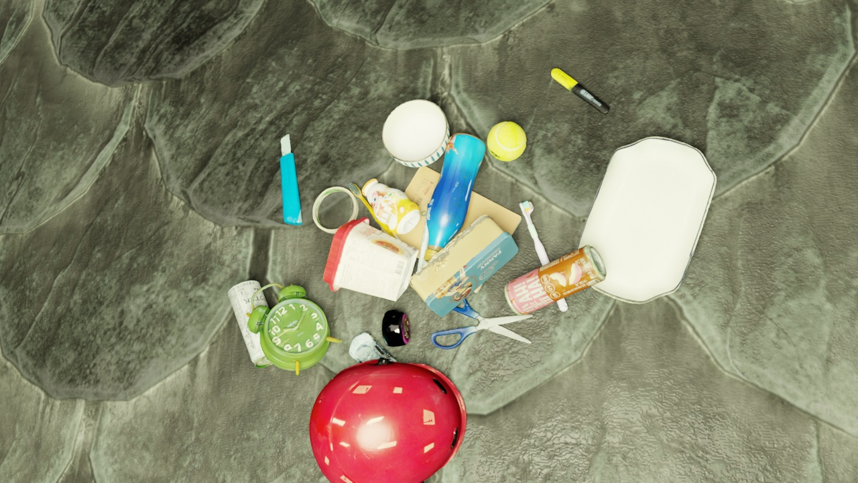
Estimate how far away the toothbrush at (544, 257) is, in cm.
98.4
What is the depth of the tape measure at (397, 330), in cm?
100.1
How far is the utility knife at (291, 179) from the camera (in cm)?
115.3
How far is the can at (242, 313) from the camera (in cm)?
107.4
